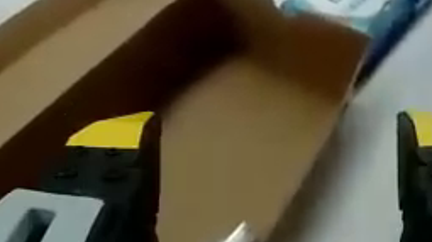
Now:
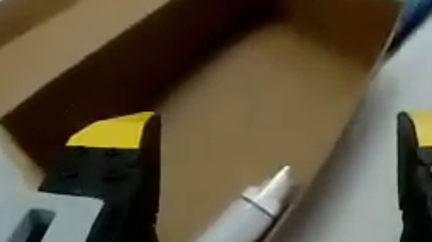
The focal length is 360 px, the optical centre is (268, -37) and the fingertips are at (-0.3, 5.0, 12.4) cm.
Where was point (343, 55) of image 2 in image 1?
[308, 90]
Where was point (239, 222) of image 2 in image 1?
out of view
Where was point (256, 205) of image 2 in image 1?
out of view
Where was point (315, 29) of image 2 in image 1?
[278, 63]
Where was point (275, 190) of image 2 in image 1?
out of view
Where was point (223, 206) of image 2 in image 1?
out of view
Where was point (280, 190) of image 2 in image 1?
out of view
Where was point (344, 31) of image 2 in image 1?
[308, 65]
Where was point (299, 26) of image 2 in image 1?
[260, 60]
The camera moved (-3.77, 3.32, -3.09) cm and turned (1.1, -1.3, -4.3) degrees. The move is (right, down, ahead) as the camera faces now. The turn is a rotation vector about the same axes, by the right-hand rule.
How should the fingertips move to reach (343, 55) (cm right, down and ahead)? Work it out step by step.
In image 1: (308, 90)
Lens distortion: small
Corrected for the turn = (308, 90) rotated by (-1.1, 1.3, 4.3) degrees = (307, 101)
Parallax in y = 101 - 55 = 46 px
Pixels from centre = 101 - (-37) = 138 px
Depth = (focal length * move down - pixels from centre * move ahead) / parallax = (360 * 3.32 - 138 * (-3.09)) / 46 = (1195.2 - (-426.42)) / 46 = 1621.62 / 46 = 35.3 cm
Right of the camera: about 7.6 cm
Down from the camera: about 9.3 cm
Offset = (right, down, depth) - fingertips = (7.6, 9.3, 35.3) - (-0.3, 5.0, 12.4) = (7.9, 4.3, 22.9) cm
Between the fingers? no
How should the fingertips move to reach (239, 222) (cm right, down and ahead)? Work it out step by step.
In image 1: out of view, so can't triangulate
Depth: about 18.2 cm
Right of the camera: about -1.8 cm
Down from the camera: about 16.2 cm
Offset = (right, down, depth) - fingertips = (-1.8, 16.2, 18.2) - (-0.3, 5.0, 12.4) = (-1.5, 11.2, 5.8) cm
Between the fingers? no
